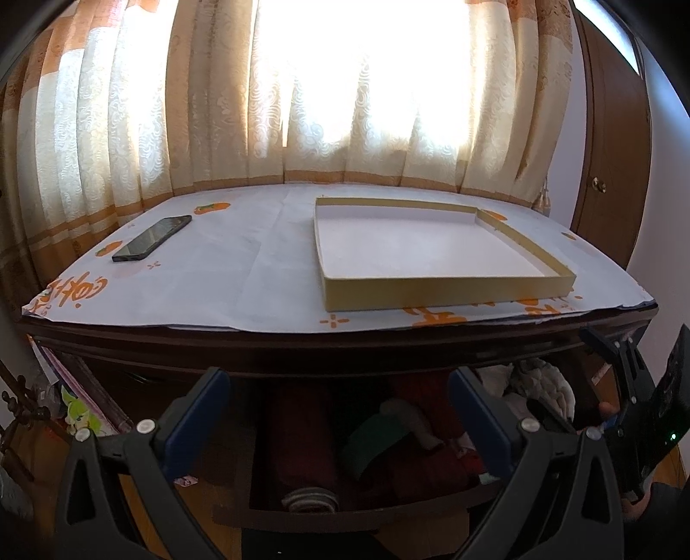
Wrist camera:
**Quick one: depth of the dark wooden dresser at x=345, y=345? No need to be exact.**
approximately 18 centimetres

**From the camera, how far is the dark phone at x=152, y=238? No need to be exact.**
approximately 32 centimetres

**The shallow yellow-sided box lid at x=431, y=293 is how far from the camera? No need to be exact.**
approximately 20 centimetres

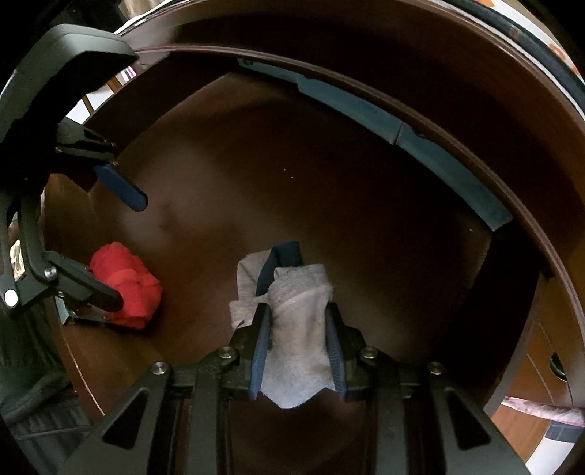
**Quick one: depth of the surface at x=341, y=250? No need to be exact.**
approximately 17 centimetres

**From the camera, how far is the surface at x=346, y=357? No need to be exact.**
approximately 8 centimetres

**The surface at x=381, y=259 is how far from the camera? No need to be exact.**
approximately 17 centimetres

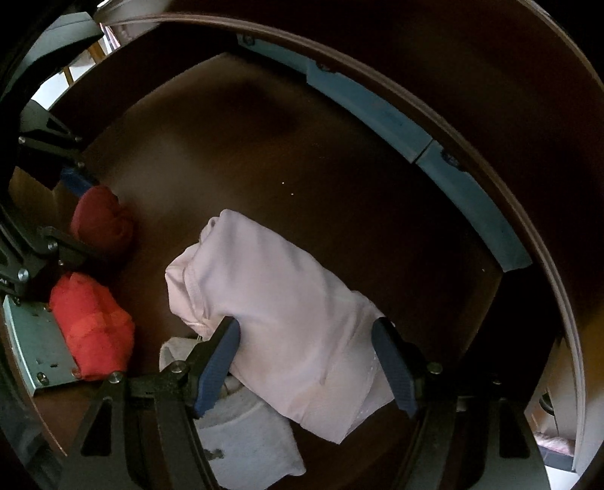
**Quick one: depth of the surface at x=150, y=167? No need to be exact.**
approximately 16 centimetres

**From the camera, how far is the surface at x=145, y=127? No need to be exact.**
approximately 17 centimetres

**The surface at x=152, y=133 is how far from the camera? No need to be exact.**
approximately 16 centimetres

